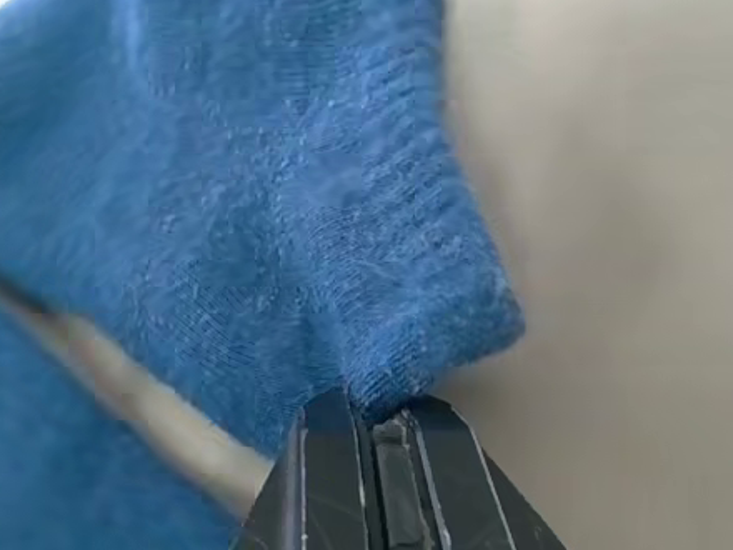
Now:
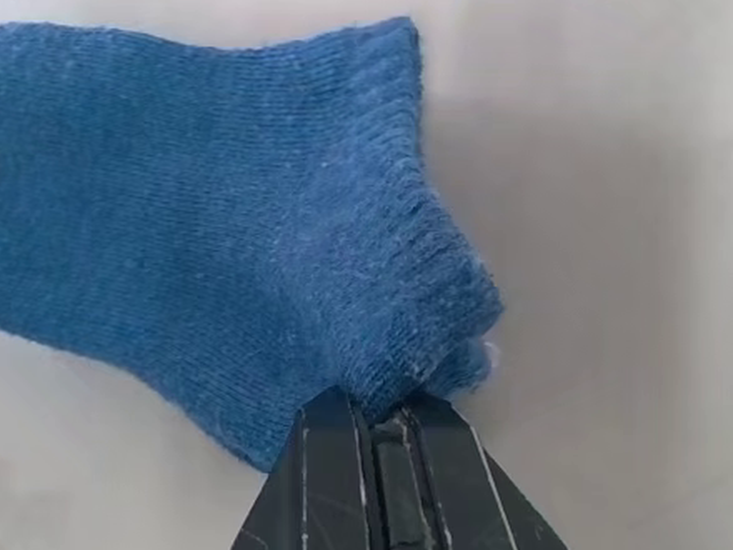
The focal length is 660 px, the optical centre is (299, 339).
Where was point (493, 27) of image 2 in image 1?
hidden
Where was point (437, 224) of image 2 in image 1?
moved
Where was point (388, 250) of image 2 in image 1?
moved
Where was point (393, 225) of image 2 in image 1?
moved
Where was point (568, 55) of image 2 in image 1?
out of view
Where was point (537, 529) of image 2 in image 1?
on the gripper
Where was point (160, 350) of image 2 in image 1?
moved
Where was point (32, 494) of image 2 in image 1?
out of view
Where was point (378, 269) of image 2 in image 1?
moved
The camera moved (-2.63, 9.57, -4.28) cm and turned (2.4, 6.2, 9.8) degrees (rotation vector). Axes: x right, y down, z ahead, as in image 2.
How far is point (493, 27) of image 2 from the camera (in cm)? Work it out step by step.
In image 1: hidden, so can't triangulate
Depth by eye ~ 14.5 cm
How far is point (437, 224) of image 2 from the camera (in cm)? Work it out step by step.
In image 1: it moved, so can't triangulate
Depth by eye ~ 9.0 cm
